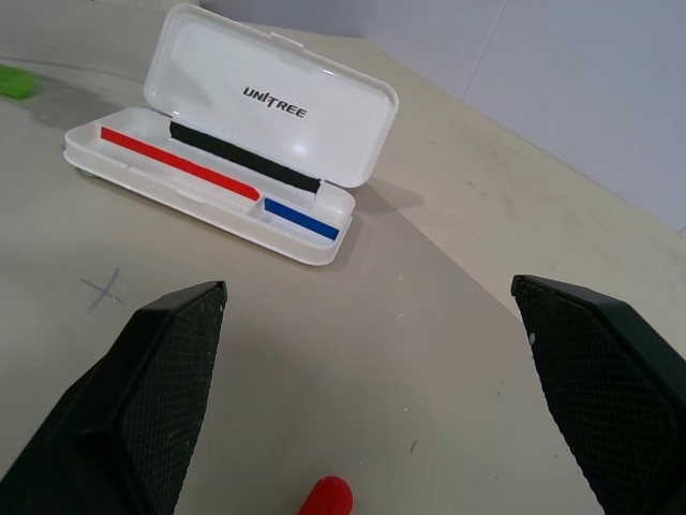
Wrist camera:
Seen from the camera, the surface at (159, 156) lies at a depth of 0.300m.
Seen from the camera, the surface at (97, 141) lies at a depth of 0.295m.
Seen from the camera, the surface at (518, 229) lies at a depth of 0.435m.
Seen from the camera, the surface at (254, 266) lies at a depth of 0.270m.
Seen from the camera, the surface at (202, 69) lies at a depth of 0.324m.
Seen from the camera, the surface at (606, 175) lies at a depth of 0.633m.
